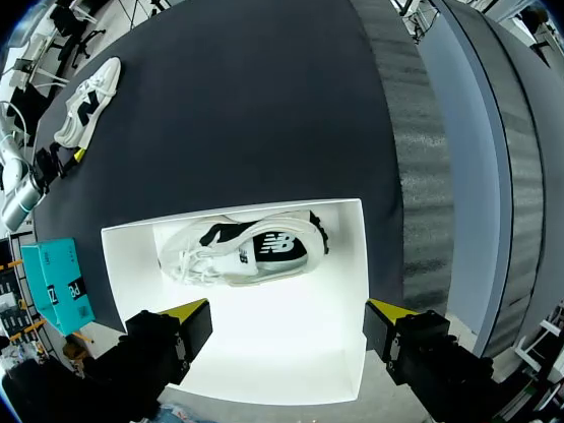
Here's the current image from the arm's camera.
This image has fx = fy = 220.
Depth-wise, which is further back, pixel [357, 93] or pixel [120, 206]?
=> pixel [120, 206]
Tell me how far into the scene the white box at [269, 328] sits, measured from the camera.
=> around 14.5 inches
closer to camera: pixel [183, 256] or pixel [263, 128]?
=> pixel [183, 256]
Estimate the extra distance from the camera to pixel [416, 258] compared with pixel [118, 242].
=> around 1.9 inches
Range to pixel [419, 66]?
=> around 12.2 inches
